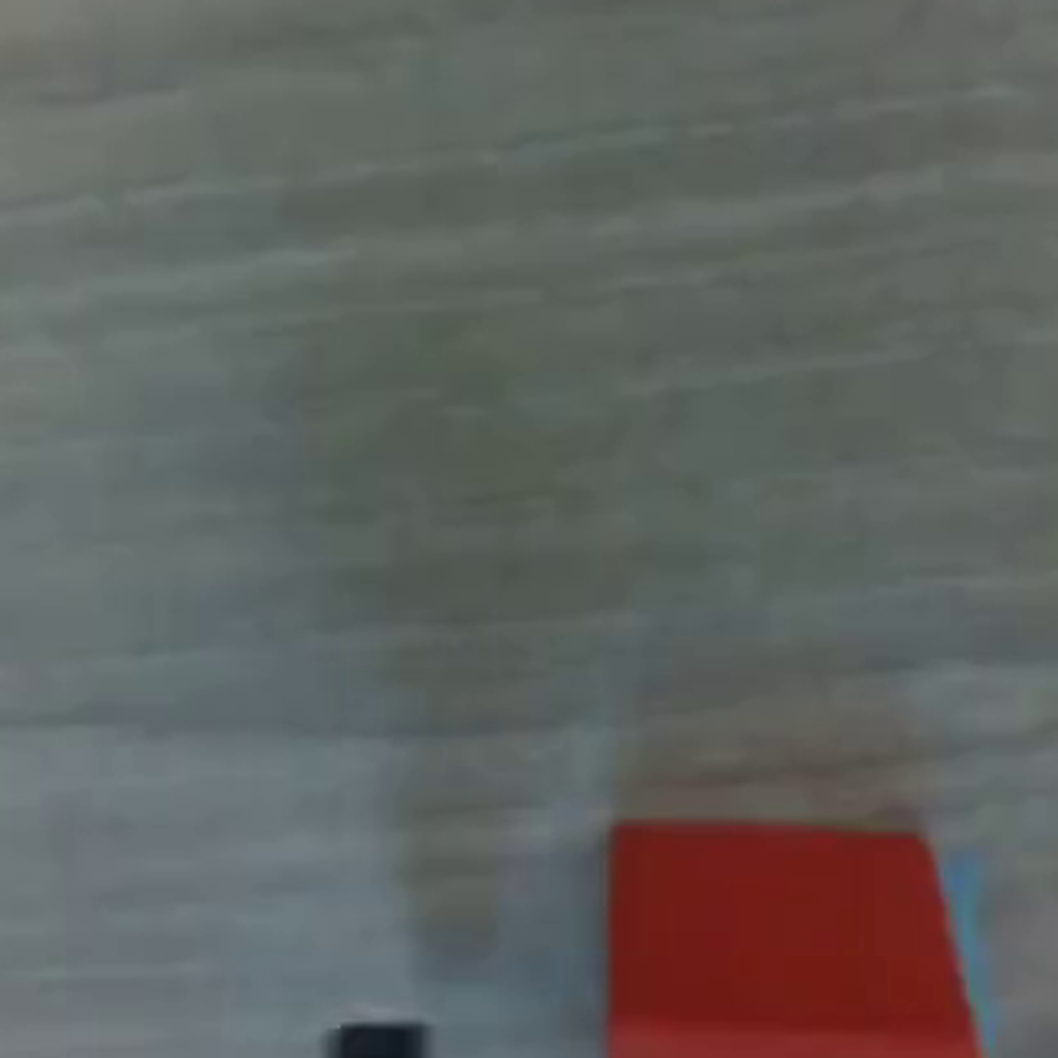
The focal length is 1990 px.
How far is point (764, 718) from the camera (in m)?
0.16
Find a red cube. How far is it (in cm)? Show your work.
Position in the image: (797, 1049)
Opposite edges: (610, 1017), (974, 1017)
Size in the image = 974 - 610 = 364 px
True size ≈ 2.5 cm
Depth = focal length · true size / size in the image = 1990 · 2.5 / 364 = 13.7 cm
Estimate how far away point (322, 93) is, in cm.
14.4
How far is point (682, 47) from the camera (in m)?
0.14
